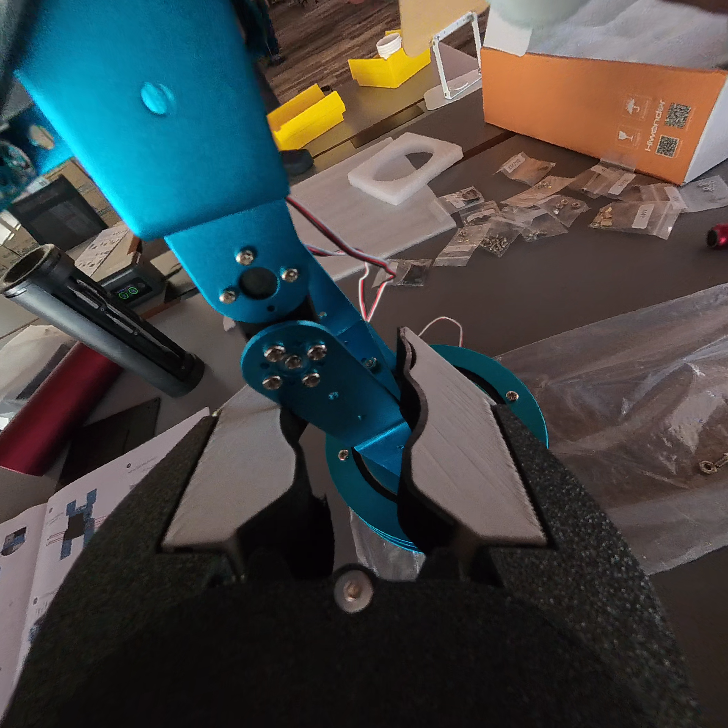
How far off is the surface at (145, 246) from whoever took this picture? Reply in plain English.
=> The depth is 332.2 cm.
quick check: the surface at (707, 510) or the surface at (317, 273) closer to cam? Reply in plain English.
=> I'd say the surface at (317, 273).
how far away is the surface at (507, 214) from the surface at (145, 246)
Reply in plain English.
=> They're about 385.9 cm apart.
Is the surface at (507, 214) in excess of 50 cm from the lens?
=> nope
